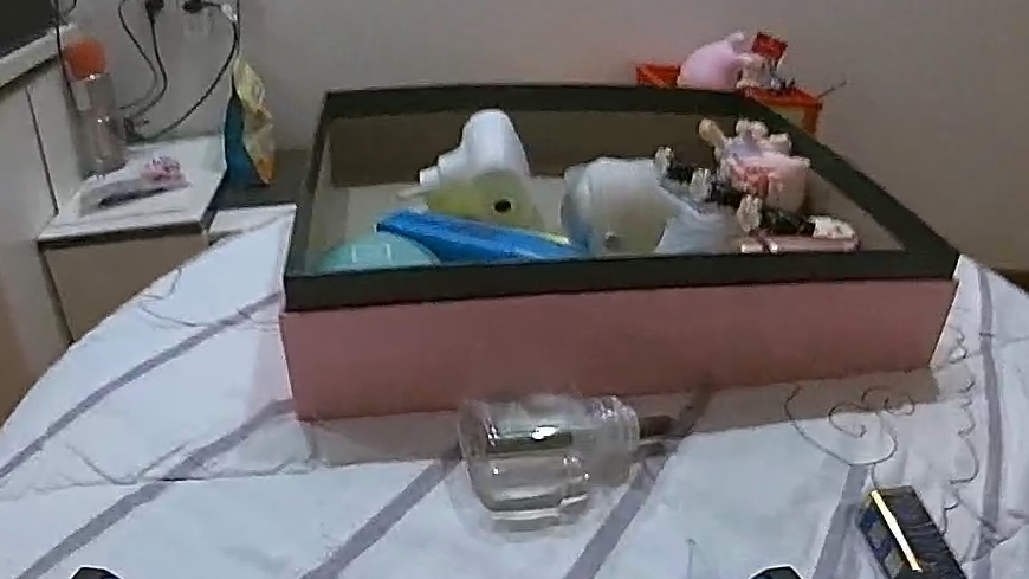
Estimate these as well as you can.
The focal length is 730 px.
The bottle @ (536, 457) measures 57 millimetres across.
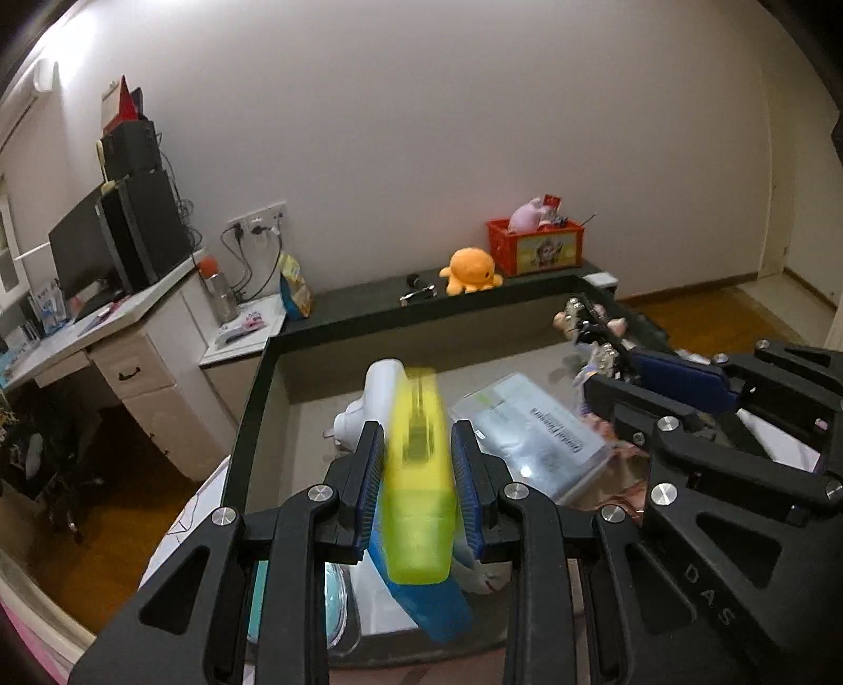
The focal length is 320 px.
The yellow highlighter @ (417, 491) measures 22 millimetres across.
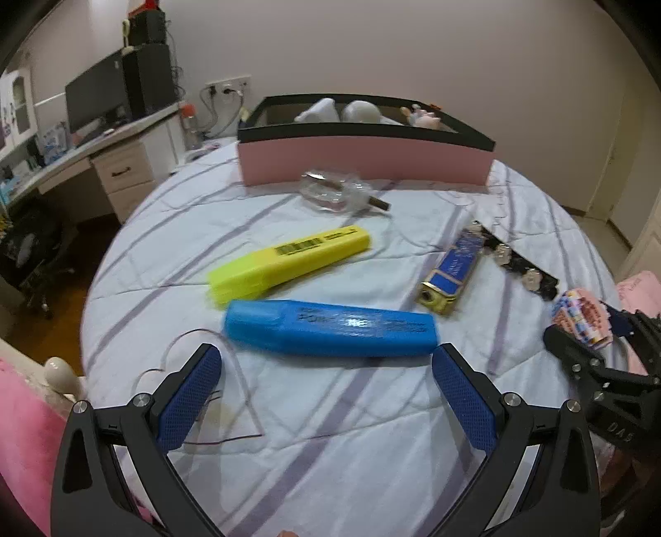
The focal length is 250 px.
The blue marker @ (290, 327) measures 23 millimetres across.
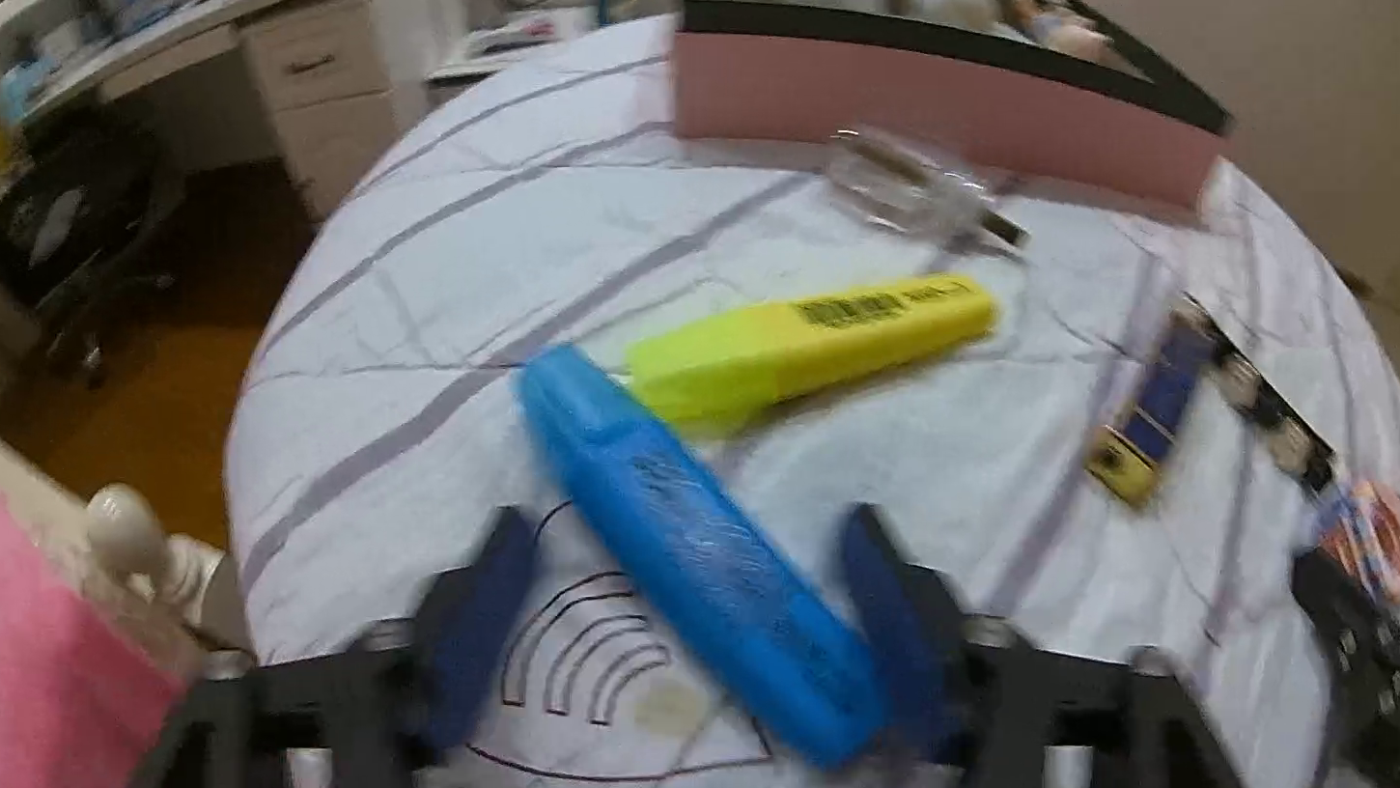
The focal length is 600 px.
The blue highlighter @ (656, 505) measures 23 millimetres across.
